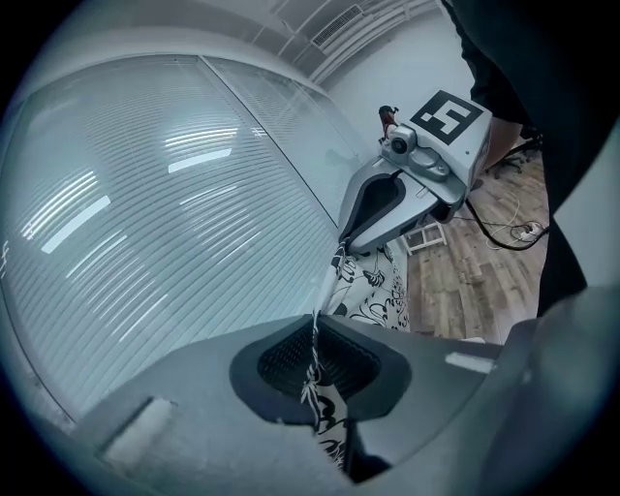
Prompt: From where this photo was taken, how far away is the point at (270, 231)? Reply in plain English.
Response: From the viewpoint of this photo, the point at (270, 231) is 458 mm away.

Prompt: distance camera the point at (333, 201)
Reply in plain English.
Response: Measured from the camera, the point at (333, 201) is 744 mm away.

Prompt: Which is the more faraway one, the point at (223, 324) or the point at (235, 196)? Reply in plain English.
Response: For the point at (223, 324) versus the point at (235, 196), the deeper object is the point at (235, 196).

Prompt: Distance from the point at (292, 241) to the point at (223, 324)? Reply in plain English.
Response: Straight-line distance, the point at (223, 324) to the point at (292, 241): 322 mm.

